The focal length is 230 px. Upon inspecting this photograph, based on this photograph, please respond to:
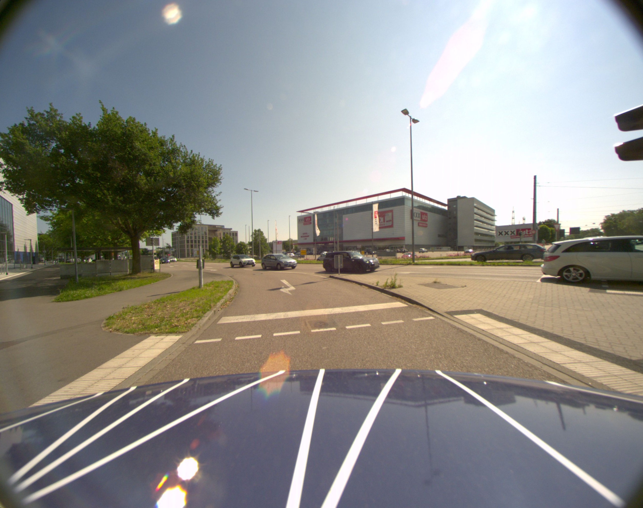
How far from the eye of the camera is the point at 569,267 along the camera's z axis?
7.70 m

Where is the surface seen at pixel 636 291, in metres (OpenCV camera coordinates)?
(9.10, 1.02, 6.55)

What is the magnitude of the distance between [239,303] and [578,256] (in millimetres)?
11632

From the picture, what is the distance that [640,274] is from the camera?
6.73 meters

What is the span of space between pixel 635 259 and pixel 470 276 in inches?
186

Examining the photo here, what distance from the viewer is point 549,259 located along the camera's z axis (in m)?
8.07

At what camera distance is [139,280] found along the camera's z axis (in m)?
15.3

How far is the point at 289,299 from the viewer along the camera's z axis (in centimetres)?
819

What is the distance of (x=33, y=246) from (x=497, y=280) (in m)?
122

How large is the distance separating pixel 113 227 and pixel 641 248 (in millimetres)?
29147

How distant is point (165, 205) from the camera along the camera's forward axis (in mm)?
14005

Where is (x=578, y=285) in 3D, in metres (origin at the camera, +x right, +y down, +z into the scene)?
(8.75, 0.99, 7.73)

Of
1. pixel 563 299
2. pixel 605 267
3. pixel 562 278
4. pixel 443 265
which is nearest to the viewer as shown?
pixel 563 299

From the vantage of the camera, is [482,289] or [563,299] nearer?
[563,299]

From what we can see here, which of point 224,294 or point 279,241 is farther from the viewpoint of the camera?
point 279,241

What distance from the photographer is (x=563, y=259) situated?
25.6ft

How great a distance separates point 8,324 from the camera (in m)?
6.18

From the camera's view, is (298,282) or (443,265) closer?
(298,282)

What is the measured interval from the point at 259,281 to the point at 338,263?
191 inches

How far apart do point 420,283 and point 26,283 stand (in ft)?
84.5

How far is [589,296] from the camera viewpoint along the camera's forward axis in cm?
629

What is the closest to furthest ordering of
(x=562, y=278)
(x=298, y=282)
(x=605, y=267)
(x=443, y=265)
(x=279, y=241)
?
(x=605, y=267)
(x=562, y=278)
(x=298, y=282)
(x=443, y=265)
(x=279, y=241)

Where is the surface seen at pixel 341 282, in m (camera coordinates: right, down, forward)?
(0.95, 1.30, 11.38)
